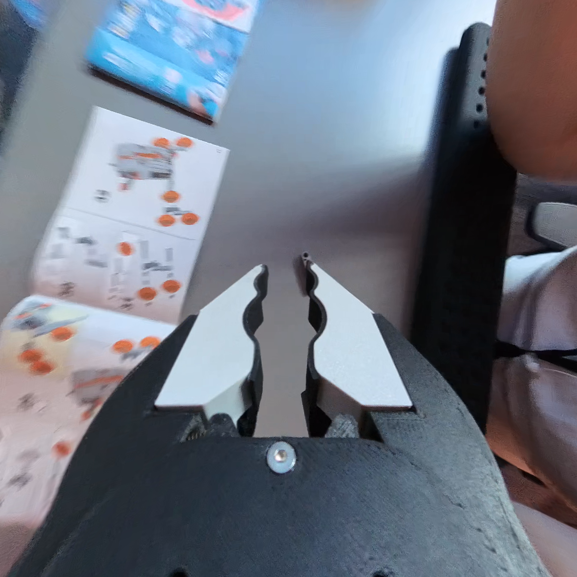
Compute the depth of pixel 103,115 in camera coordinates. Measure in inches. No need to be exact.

Roughly 9 inches from the viewpoint.

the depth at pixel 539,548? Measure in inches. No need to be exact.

It's roughly 8 inches from the lens.

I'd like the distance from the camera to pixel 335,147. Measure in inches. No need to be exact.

Looks like 11 inches.

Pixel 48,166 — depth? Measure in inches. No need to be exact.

The depth is 9 inches.

